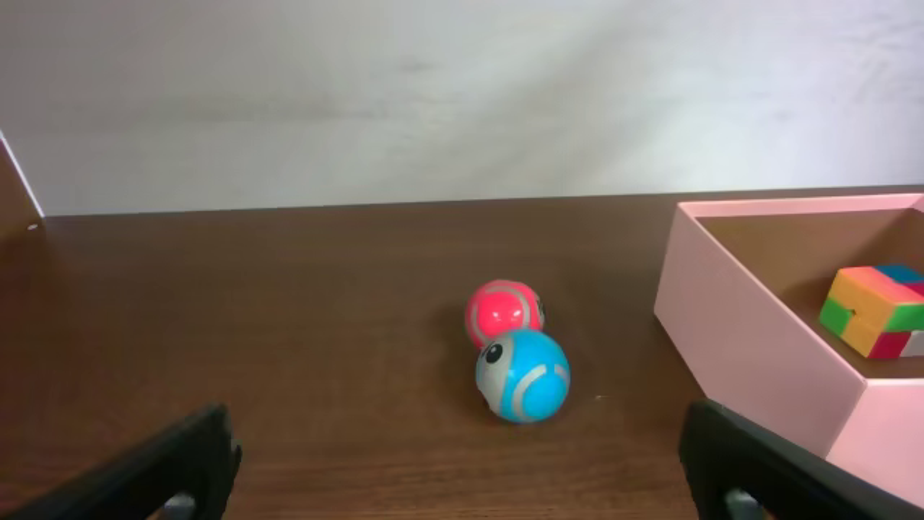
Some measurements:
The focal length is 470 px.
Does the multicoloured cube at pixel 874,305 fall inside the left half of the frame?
no
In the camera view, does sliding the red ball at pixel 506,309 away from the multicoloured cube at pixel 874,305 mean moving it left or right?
left
